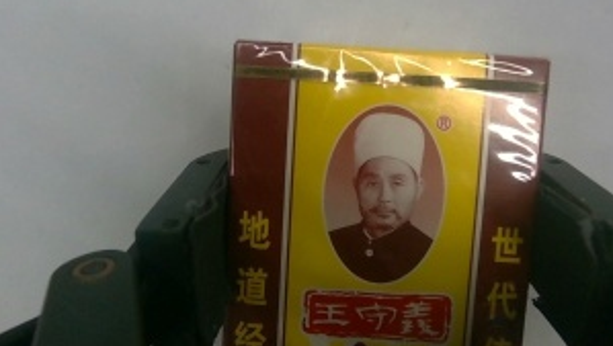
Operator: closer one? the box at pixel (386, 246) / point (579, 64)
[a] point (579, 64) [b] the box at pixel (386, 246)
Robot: b
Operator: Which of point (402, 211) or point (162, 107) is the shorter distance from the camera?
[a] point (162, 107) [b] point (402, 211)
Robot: b
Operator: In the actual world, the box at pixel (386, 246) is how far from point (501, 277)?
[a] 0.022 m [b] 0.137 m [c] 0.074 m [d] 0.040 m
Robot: a
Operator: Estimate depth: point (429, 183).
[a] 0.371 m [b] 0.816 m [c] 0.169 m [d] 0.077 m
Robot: d
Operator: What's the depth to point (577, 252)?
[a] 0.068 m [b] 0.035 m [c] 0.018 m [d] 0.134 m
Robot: a
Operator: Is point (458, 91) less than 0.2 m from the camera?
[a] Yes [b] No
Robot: a
